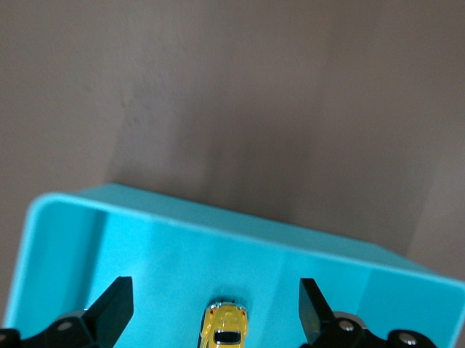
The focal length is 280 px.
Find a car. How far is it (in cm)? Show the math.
Location: (225, 322)
Edges: (201, 324), (247, 324)
Span in pixels = 247 - 201 = 46 px
True span ≈ 4.3 cm
Depth = focal length × true span / span in pixels = 280 × 4.3 / 46 = 26.2 cm
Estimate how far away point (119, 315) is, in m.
0.13
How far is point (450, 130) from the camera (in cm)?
30.5
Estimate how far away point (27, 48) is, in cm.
23.2
